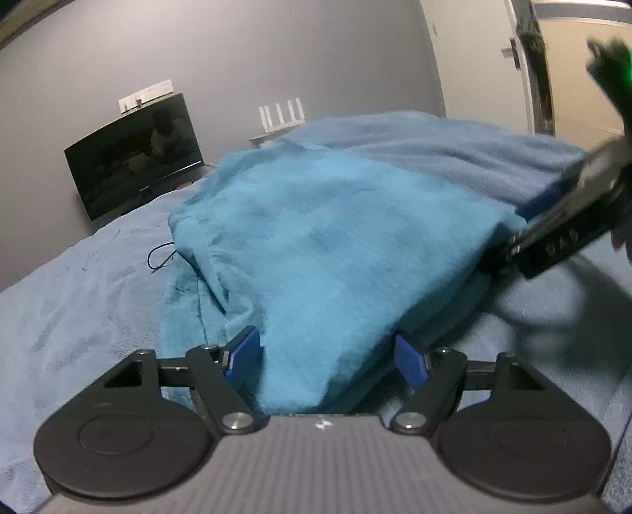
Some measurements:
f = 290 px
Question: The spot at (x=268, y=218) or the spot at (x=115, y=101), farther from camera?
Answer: The more distant is the spot at (x=115, y=101).

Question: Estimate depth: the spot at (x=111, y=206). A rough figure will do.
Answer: Its depth is about 1468 mm.

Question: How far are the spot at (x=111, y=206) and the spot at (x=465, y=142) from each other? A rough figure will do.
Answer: Roughly 1836 mm in a straight line.

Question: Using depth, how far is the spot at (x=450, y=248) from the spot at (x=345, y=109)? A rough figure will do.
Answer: 2102 mm

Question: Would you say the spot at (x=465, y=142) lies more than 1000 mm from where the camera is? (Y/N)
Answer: N

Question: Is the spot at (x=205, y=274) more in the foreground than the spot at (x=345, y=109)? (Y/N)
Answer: Y

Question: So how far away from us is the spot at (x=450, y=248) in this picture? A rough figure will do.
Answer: The spot at (x=450, y=248) sits about 174 mm away.

